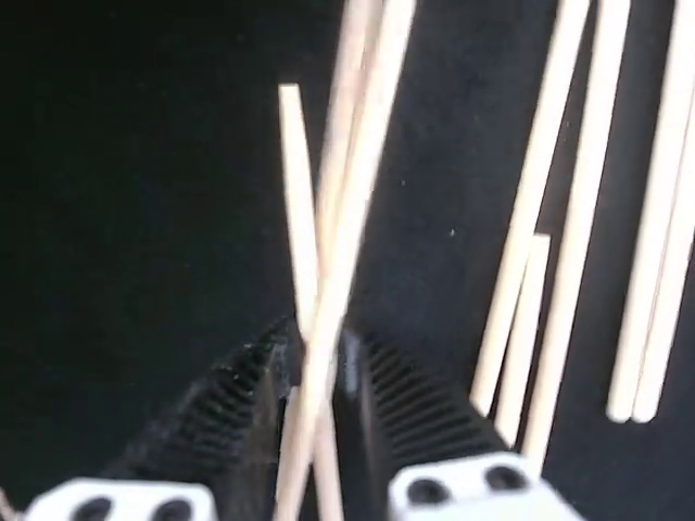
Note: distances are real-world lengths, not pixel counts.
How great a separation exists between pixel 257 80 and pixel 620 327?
11.2cm

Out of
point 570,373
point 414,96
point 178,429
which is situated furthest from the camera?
point 570,373

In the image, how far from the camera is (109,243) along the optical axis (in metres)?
0.113

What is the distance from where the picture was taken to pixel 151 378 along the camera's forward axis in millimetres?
124

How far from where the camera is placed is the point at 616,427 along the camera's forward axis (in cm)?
14.1

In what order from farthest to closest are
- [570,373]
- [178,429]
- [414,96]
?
[570,373], [414,96], [178,429]

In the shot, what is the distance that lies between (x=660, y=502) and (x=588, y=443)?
3.7cm

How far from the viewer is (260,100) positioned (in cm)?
10.8

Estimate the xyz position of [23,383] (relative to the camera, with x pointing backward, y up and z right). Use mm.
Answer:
(-122, -32, -78)

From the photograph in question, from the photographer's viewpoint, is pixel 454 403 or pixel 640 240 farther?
pixel 640 240

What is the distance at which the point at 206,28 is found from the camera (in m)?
0.103

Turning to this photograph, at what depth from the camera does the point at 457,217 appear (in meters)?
0.119

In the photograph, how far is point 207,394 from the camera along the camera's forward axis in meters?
0.099

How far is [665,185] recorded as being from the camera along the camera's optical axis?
0.121 metres

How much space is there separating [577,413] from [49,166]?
0.147m

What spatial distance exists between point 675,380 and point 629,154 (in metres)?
0.067

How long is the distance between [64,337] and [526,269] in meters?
0.114

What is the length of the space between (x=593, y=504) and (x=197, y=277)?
134mm

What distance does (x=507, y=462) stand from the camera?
0.079 m

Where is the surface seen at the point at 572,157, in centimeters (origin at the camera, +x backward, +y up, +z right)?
(-11.8, 2.3, 5.5)

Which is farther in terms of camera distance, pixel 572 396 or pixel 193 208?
pixel 572 396

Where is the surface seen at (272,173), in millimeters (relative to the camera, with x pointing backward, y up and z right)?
(-113, 19, -16)
